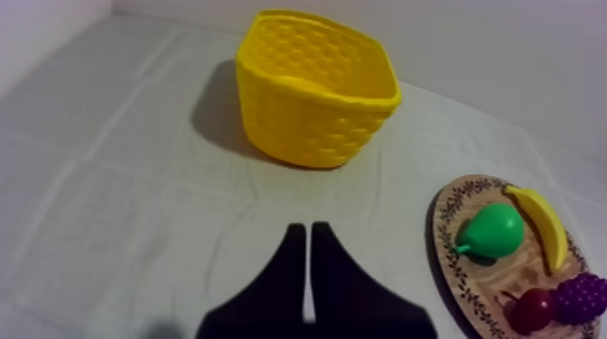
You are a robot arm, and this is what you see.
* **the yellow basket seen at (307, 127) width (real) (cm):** 17.6
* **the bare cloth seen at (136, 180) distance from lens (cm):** 35.4
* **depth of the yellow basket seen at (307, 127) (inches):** 14.8
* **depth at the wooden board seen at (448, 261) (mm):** 364
